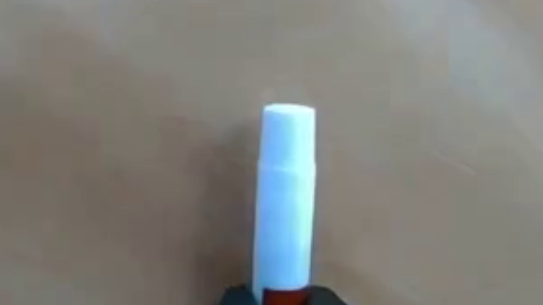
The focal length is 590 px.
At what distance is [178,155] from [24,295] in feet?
0.130

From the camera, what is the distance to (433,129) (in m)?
0.112

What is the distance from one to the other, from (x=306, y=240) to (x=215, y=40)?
38mm

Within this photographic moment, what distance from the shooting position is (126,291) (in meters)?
0.109

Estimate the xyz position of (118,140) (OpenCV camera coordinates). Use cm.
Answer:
(-2.7, -0.2, 10.4)

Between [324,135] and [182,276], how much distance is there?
38 millimetres

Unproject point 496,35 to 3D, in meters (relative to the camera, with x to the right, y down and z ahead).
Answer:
(0.040, -0.021, 0.111)

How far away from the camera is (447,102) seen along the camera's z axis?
0.112 metres

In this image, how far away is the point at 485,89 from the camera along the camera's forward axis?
4.43 inches

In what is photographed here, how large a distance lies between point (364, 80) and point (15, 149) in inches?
2.48

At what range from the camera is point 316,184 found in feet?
0.364

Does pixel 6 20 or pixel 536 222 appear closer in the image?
pixel 6 20

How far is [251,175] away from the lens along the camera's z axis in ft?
0.357

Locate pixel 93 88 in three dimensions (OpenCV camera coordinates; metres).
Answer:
(-0.031, -0.011, 0.102)

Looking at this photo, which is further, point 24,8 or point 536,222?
point 536,222

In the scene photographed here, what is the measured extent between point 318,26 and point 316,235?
38 millimetres

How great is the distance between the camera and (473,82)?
0.112 meters

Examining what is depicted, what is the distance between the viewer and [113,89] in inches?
4.04

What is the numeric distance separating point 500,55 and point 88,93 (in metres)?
0.074

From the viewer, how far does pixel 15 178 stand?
0.336ft
